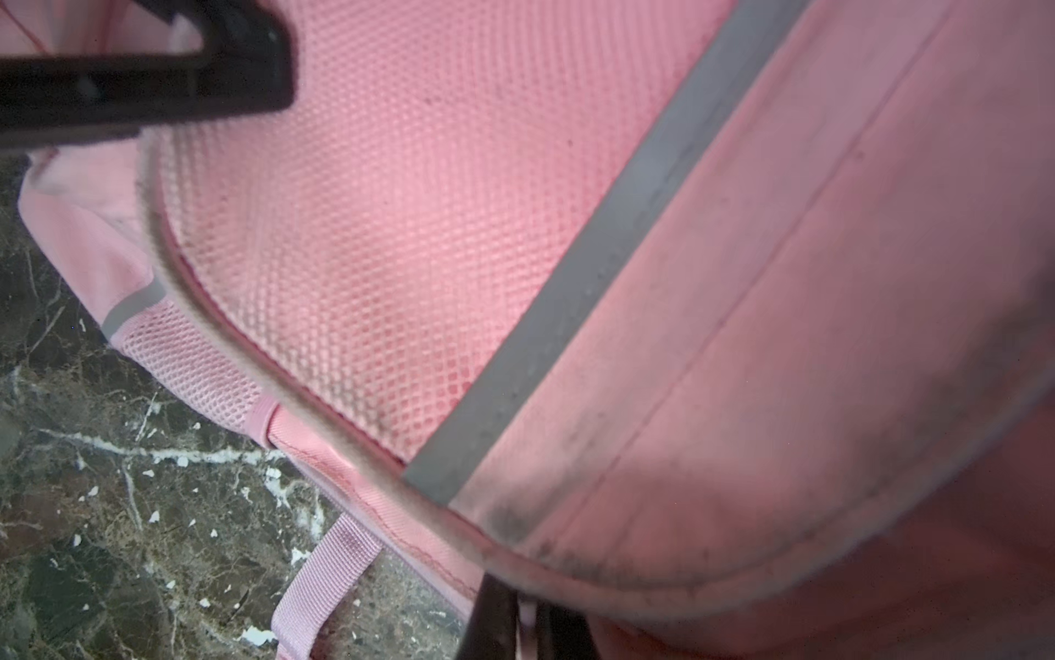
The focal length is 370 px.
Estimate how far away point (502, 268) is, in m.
0.066
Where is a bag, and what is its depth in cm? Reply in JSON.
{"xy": [621, 269], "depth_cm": 6.1}
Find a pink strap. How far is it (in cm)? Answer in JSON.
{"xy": [346, 551], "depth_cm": 17.0}
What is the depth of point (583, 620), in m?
0.067
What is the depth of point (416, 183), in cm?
7.0
